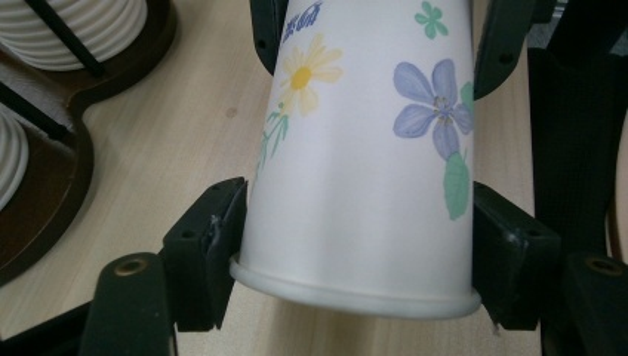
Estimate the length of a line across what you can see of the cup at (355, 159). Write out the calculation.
True size ≈ 4.3 cm
Opposite edges: (259, 159), (473, 159)
Size in the image = 473 - 259 = 214 px
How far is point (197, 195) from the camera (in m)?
0.152
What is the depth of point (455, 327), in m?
0.127
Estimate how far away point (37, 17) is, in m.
0.140
